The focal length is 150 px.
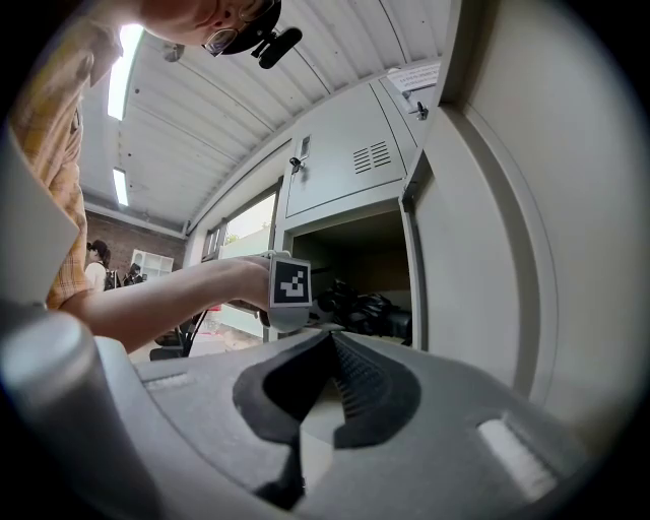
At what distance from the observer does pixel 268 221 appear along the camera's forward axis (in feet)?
6.071

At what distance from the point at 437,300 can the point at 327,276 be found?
32.6 cm

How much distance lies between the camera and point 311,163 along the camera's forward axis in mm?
338

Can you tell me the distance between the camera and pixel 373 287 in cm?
58.1

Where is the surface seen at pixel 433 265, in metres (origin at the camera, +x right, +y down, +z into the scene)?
(0.121, 0.010, 0.154)

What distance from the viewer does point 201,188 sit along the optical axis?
2.143 metres

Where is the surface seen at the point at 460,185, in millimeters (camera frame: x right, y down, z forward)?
(87, -46, 75)

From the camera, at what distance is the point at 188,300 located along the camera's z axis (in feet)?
0.330

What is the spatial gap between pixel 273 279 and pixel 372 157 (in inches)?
10.38

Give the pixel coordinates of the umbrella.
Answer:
[368, 305]

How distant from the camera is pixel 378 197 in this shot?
0.740 ft

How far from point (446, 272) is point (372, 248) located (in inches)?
15.93

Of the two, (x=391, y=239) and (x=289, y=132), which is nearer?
(x=391, y=239)

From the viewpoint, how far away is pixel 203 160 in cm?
162.4

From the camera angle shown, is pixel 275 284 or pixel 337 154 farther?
pixel 337 154

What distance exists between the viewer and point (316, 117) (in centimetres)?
39.0

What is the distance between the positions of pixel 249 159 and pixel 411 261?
2094 mm

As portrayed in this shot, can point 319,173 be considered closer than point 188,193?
Yes
